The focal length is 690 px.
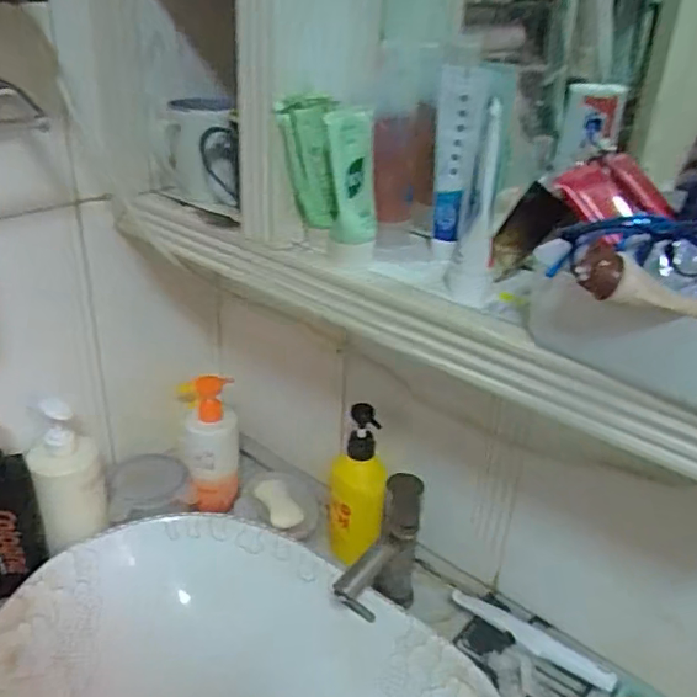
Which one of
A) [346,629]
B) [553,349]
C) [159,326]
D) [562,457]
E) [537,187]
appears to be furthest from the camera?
[159,326]

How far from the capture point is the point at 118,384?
91.6 cm

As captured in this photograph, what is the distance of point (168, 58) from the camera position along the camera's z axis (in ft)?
2.439

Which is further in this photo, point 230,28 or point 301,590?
point 301,590

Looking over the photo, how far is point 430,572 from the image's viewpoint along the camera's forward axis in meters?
0.880

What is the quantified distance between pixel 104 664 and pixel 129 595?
0.250ft

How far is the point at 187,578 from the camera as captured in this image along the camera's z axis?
82.4cm

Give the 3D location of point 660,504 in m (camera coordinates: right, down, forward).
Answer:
(0.293, 0.146, 0.644)

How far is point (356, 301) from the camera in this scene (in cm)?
60.8

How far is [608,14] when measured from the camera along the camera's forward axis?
163.4cm

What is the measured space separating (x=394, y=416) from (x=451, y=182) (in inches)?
12.71

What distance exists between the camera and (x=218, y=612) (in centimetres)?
80.7

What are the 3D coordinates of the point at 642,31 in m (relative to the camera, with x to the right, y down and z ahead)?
(0.727, -0.784, 1.698)

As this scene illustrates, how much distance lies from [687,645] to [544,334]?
1.343ft

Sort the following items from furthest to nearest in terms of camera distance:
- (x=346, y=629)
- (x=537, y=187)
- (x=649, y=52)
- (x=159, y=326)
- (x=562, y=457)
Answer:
(x=649, y=52), (x=159, y=326), (x=346, y=629), (x=562, y=457), (x=537, y=187)

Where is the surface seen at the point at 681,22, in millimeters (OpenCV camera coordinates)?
(827, -809, 1704)

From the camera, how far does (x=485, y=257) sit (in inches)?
21.47

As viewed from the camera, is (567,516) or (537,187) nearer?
(537,187)

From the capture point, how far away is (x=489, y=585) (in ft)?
2.709

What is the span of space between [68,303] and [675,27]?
5.377 feet

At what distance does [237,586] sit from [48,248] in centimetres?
45.2

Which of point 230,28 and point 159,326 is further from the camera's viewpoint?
point 159,326

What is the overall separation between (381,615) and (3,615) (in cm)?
42.0
